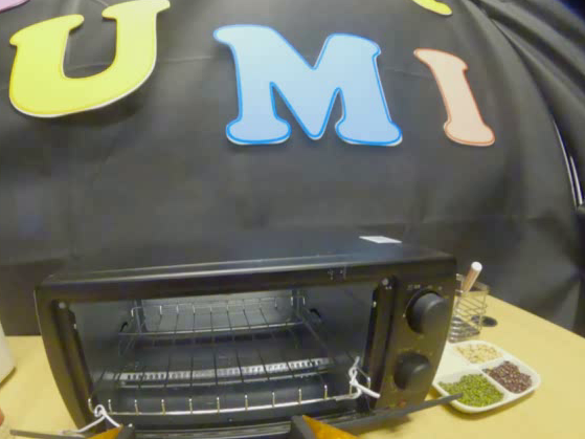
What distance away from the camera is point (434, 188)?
707 millimetres

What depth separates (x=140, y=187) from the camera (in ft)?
1.80

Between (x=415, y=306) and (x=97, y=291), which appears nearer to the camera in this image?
(x=97, y=291)

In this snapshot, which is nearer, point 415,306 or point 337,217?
point 415,306

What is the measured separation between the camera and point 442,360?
41.2 centimetres

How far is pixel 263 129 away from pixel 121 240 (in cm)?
35.0

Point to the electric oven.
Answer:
[244, 335]

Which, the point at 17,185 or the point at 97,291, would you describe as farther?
the point at 17,185

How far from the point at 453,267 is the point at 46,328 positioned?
0.36 m

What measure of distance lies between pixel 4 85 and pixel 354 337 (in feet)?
2.63

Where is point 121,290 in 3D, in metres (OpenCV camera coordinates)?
(-0.122, 0.056, 0.213)

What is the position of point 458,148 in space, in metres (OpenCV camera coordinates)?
(0.417, -0.211, 0.739)

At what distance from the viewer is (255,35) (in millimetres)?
627

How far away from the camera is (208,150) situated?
0.58m

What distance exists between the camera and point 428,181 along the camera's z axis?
0.70m

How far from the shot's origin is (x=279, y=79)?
2.071 feet

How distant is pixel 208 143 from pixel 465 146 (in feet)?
2.00

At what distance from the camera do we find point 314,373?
13.98 inches
